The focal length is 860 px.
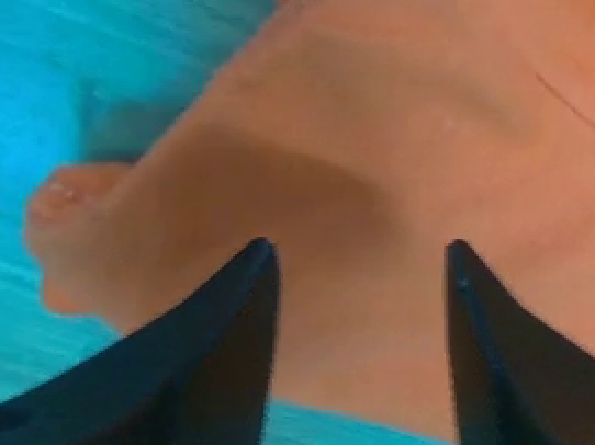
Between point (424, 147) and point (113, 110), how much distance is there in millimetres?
64

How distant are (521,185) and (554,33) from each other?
3.4 centimetres

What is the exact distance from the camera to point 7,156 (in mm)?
179

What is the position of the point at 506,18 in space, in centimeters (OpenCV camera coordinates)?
(4.1, -4.0, 16.4)

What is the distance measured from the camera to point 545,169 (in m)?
0.182

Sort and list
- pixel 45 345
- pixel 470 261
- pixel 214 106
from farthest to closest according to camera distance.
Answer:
pixel 45 345 > pixel 214 106 > pixel 470 261

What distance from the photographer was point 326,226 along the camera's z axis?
18.1 centimetres

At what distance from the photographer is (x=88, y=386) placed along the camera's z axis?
8.8cm

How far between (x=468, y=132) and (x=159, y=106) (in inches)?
2.50

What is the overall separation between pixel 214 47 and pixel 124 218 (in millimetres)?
38

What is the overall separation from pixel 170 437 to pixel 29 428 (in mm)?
13

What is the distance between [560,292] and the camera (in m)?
0.195

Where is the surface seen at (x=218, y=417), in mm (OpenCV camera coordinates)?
(-9, 22, 101)

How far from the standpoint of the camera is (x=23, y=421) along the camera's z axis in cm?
7.6

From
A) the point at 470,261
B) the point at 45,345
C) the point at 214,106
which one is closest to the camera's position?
the point at 470,261

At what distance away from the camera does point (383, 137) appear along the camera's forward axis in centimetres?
17.4

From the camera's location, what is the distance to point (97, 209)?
0.167m

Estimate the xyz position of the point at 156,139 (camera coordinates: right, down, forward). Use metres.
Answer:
(-0.028, -0.017, 0.180)

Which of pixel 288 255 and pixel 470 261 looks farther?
pixel 288 255

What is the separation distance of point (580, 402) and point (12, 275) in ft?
0.459

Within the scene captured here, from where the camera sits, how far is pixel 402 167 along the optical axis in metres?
0.177

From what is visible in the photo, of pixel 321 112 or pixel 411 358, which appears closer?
pixel 321 112

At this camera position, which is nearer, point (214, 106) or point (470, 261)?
point (470, 261)
